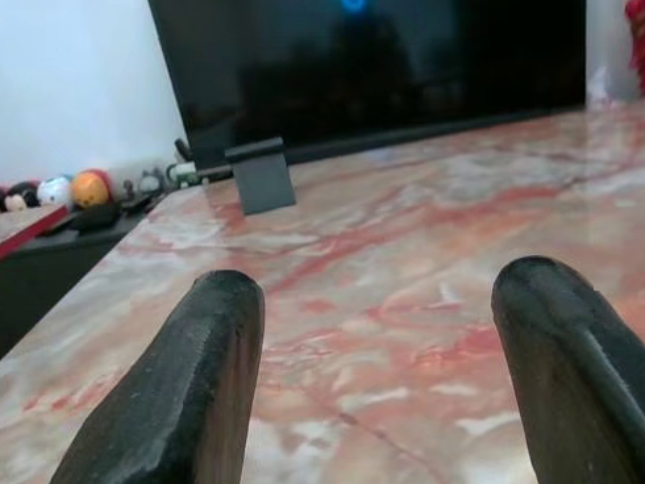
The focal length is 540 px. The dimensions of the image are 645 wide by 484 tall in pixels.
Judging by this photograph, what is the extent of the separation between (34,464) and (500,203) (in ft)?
1.40

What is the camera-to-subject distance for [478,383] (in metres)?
0.27

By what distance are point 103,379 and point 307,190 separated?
0.41 m

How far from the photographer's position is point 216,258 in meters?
0.54

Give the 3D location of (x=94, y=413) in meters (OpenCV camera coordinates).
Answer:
(-0.028, 0.021, 0.065)

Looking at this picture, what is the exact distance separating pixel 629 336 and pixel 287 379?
10.09 inches

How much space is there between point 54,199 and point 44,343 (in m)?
1.34

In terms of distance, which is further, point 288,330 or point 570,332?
point 288,330

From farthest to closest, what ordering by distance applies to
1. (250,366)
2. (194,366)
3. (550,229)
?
(550,229) → (250,366) → (194,366)

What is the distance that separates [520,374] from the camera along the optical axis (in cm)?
9.3

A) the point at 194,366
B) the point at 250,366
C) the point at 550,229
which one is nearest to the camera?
the point at 194,366

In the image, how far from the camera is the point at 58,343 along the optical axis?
426 mm

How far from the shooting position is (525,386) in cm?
8.9

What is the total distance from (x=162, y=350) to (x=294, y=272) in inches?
15.23

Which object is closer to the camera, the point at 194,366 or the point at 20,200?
the point at 194,366

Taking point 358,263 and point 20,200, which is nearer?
point 358,263

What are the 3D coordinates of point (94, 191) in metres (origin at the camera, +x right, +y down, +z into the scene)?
(-0.677, -0.149, 1.623)

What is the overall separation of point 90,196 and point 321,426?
1538 millimetres

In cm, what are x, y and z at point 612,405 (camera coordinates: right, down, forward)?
(3.5, 2.0, 6.2)

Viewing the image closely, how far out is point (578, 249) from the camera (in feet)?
1.27

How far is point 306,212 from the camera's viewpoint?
62.2 cm

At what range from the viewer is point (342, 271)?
439mm

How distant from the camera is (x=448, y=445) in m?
0.23
